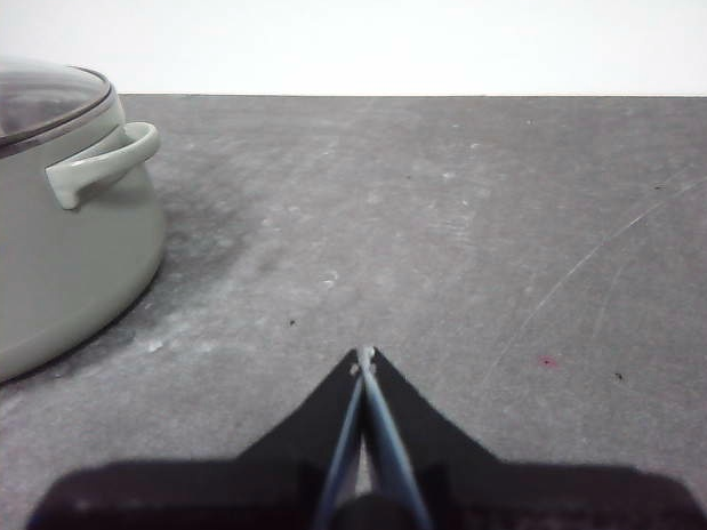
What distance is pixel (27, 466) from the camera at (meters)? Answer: 0.262 meters
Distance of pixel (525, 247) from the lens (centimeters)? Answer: 39.1 centimeters
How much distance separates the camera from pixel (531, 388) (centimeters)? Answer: 27.6 centimeters
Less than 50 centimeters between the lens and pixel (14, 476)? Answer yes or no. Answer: yes
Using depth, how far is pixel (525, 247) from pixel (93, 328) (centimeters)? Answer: 30.4 centimeters
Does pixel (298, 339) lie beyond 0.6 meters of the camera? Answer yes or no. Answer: no
